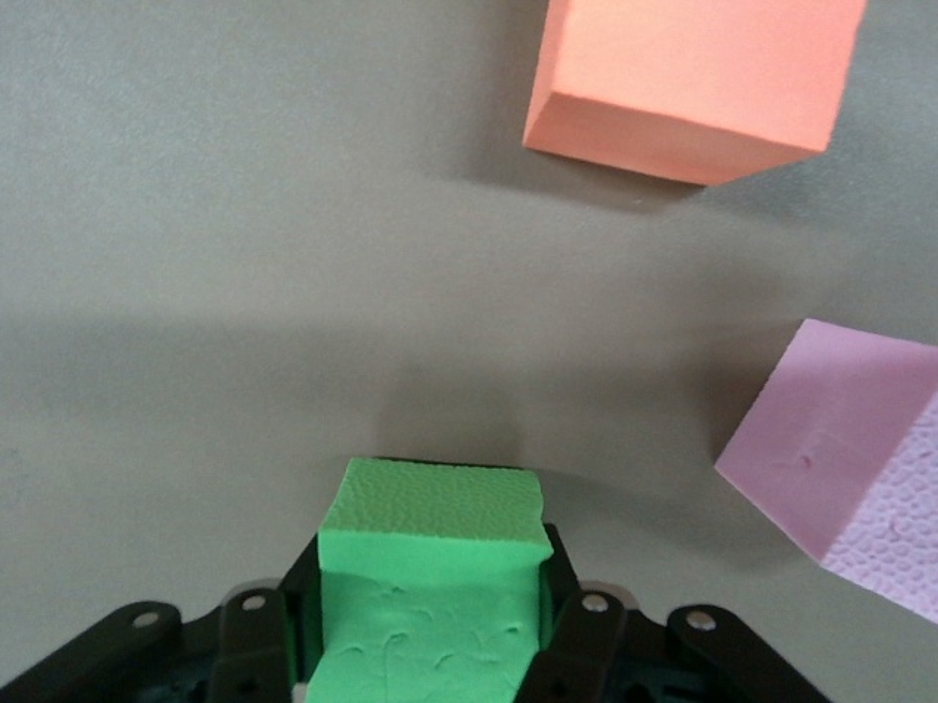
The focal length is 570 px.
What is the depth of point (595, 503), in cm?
19.7
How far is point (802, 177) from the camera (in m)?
0.178
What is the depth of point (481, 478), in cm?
17.5
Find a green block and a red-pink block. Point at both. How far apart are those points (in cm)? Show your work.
Green block: pixel (434, 549), depth ≈ 13.3 cm
Red-pink block: pixel (695, 91), depth ≈ 11.7 cm
Offset in the image plane ≈ 11.5 cm
Depth offset = 13.3 - 11.7 = 1.6 cm
Straight-line distance = √(offset in the image plane² + depth offset²) = √(11.5² + 1.6²) = 11.6 cm
